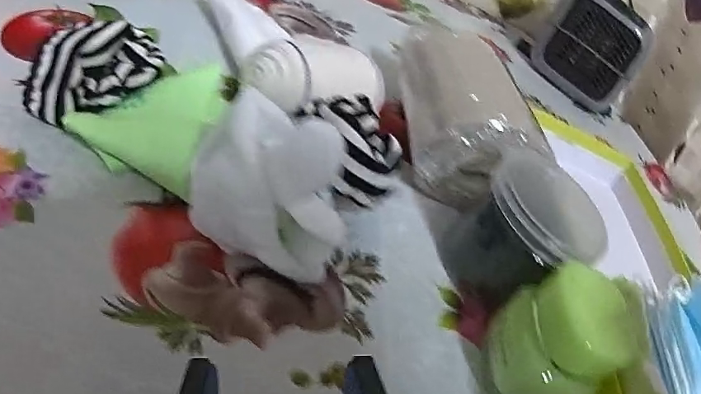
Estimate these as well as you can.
Operator: When adding a border on one side to centre the green lid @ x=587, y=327, which side is left without a border, left or right?
Robot: left
Operator: If a crop mistakenly cut the green lid out of the photo, which half was kept, right or left?
Robot: left
